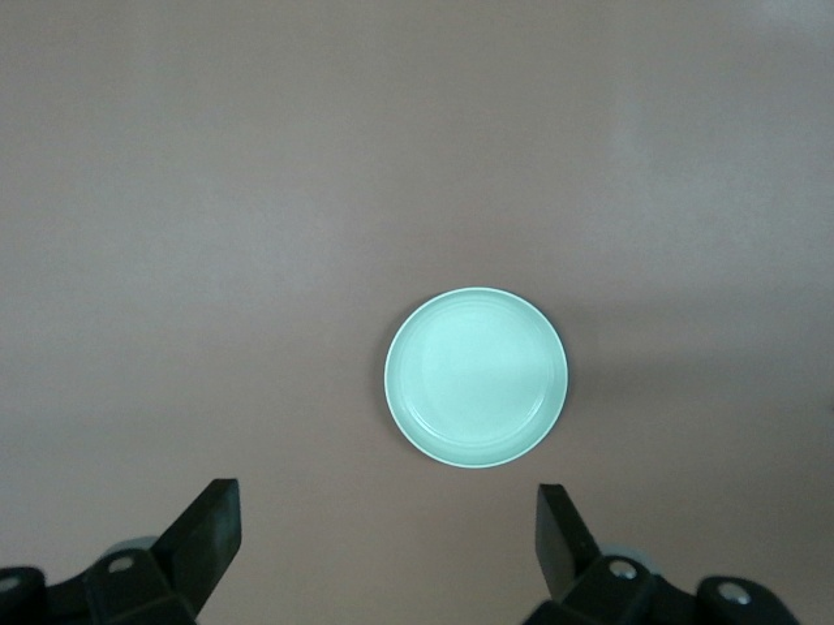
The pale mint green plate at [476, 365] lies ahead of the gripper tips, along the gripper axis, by 40.6 cm.
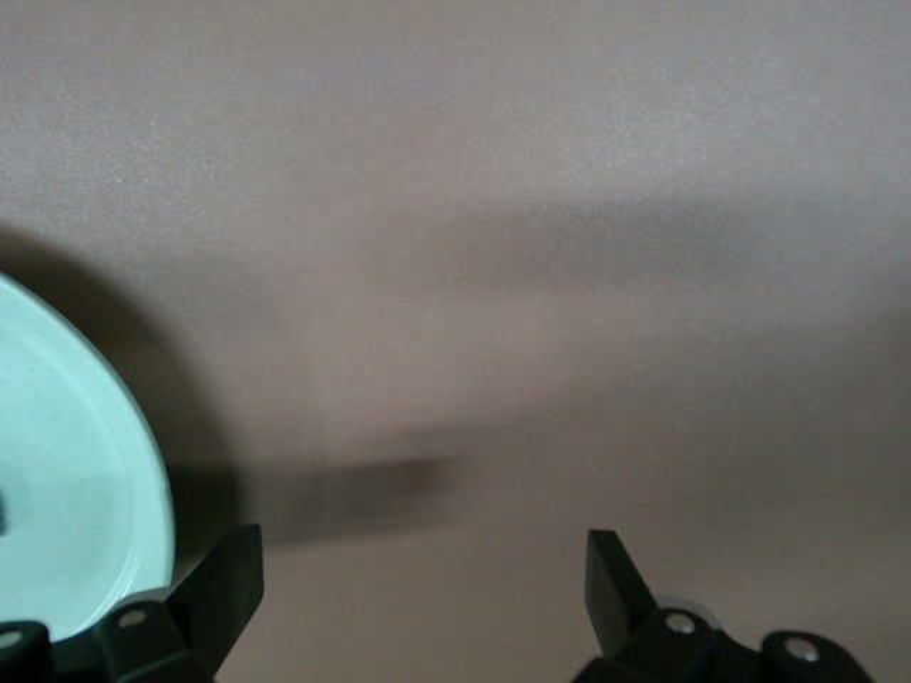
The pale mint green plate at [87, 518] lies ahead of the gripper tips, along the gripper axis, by 3.4 cm.
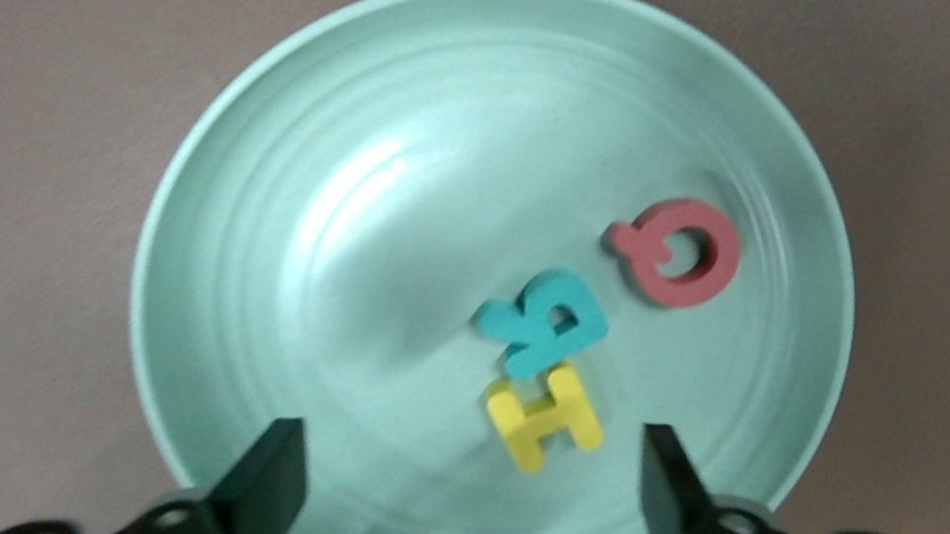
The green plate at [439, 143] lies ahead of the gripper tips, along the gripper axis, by 2.1 cm.
